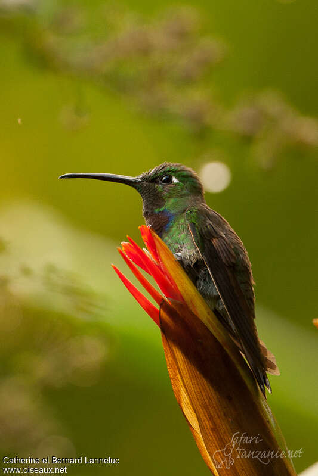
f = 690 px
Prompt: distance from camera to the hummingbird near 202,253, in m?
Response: Looking through the camera, the hummingbird near 202,253 is about 0.226 m away.

